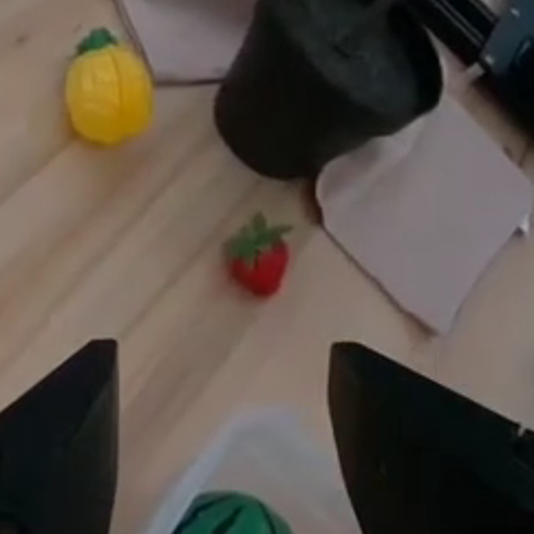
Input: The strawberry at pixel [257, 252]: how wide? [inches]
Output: My estimate is 1.5 in.
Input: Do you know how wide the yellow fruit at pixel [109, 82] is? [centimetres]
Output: 4.6 cm
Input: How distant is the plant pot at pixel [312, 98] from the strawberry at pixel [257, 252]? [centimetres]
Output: That's roughly 8.9 cm.
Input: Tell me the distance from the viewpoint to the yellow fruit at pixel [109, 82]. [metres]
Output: 0.382 m or so.
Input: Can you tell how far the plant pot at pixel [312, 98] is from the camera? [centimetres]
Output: About 38.6 cm.
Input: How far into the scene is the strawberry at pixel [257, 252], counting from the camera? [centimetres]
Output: 39.5 cm or so.
